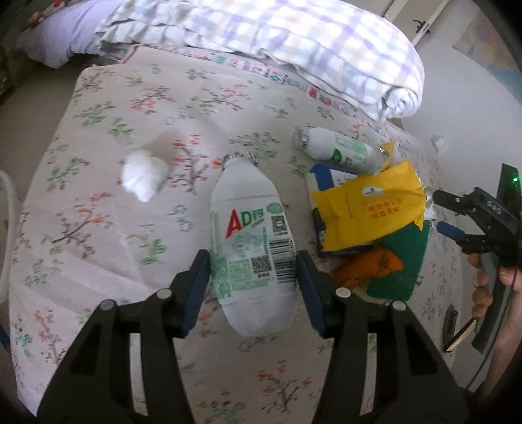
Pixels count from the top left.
Of left or right, which half of the picture contains the crumpled tissue?
left

Wedging a spacer between the white AD drink bottle at column 251, row 241 and the crumpled tissue, should it be placed just left or right of the crumpled tissue in the image?
right

